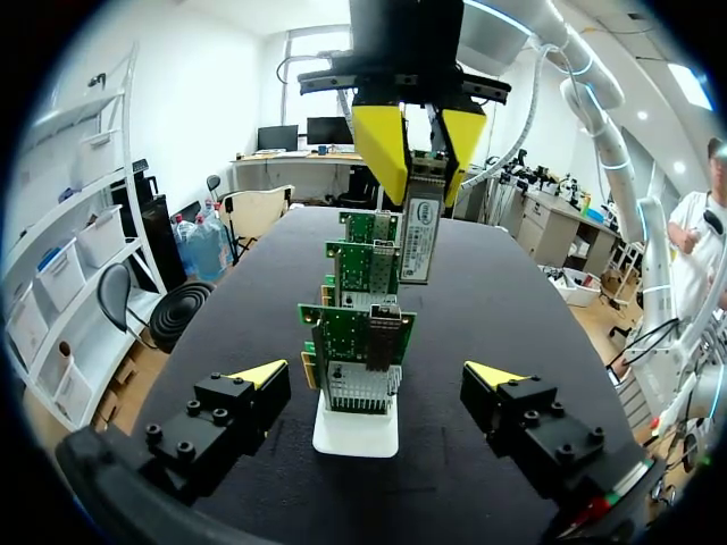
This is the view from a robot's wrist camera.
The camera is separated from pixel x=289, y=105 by 2.48 m.
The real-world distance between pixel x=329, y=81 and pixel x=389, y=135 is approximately 0.07 m.
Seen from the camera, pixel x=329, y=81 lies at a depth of 0.12 m.
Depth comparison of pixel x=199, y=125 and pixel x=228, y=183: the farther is pixel x=228, y=183.
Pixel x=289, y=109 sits 2.52 m from the camera.
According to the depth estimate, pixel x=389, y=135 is 0.10 m from the camera.
